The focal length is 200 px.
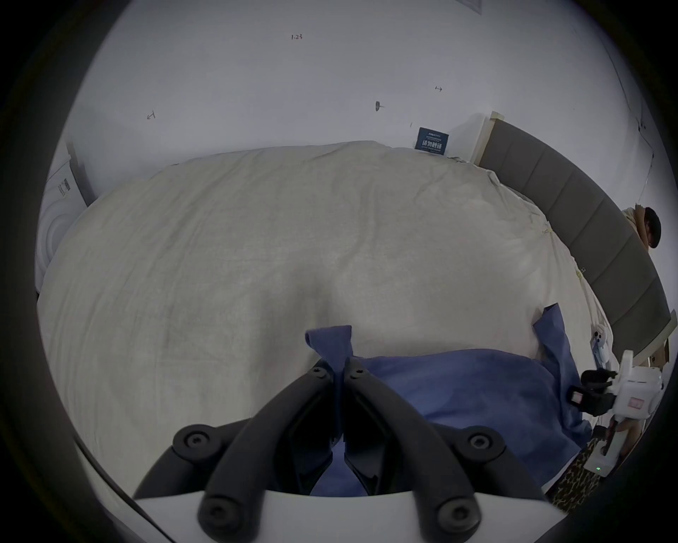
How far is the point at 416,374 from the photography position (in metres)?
0.173

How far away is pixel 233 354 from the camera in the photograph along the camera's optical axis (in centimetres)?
19.5

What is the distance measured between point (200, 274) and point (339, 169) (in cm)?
43.4

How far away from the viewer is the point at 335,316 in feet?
0.785

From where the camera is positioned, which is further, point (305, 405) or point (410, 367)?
point (410, 367)

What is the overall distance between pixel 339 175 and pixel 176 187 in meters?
0.485

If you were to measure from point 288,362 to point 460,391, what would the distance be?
196mm

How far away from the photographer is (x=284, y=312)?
23.6cm

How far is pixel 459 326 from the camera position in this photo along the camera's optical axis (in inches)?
9.58

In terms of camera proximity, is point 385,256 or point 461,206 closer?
point 385,256

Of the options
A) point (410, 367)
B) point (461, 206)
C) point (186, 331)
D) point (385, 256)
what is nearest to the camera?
point (410, 367)

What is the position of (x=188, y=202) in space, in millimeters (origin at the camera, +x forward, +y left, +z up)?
(373, 362, 169)

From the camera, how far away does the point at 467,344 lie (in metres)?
0.227

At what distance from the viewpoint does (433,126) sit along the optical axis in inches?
28.16

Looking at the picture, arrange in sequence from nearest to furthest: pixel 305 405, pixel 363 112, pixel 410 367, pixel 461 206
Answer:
pixel 305 405, pixel 410 367, pixel 461 206, pixel 363 112

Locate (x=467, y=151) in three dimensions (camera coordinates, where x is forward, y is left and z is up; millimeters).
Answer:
(819, -702, 662)

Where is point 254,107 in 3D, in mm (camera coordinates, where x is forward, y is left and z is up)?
(558, 333, 641)

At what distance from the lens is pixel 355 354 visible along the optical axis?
0.213 m

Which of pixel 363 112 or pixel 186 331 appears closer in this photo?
pixel 186 331

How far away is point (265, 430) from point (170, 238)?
404 millimetres

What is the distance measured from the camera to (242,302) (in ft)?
0.772

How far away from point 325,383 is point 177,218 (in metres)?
0.457

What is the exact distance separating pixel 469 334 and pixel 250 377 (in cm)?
28.7
